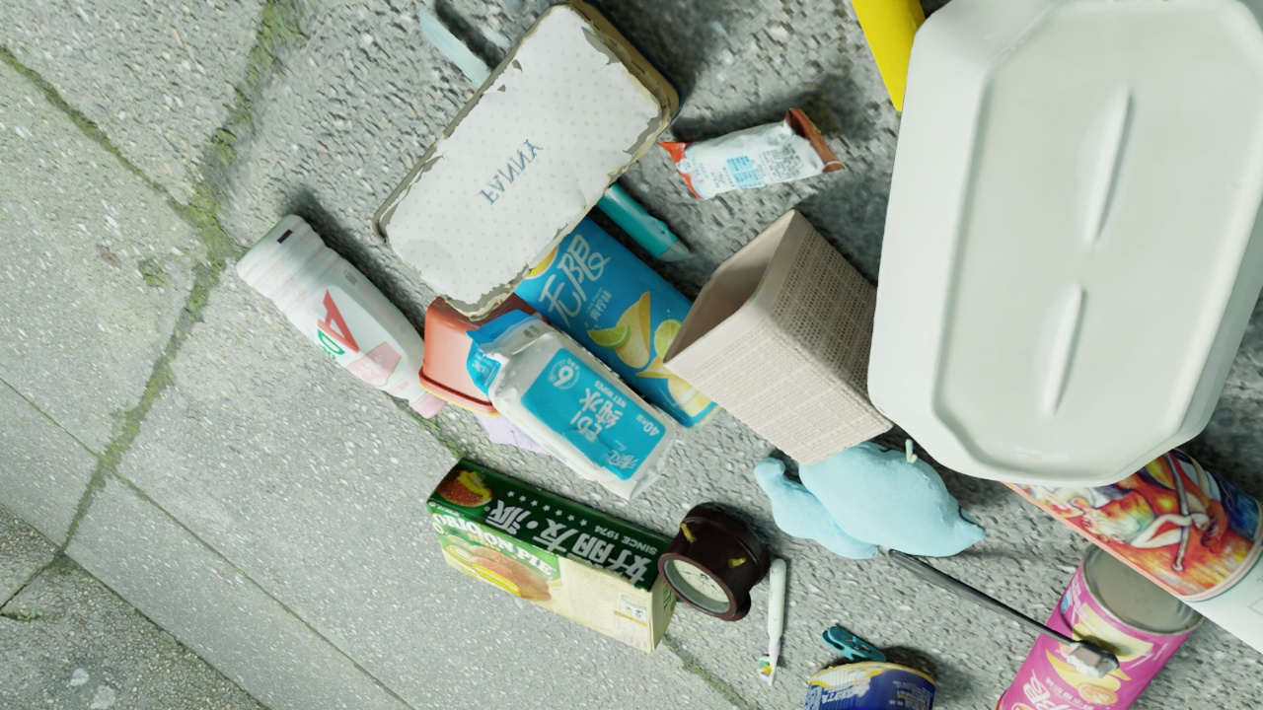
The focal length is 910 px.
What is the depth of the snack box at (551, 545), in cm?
86.7
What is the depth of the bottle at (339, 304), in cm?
74.9
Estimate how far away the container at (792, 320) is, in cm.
52.1
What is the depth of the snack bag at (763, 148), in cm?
48.3
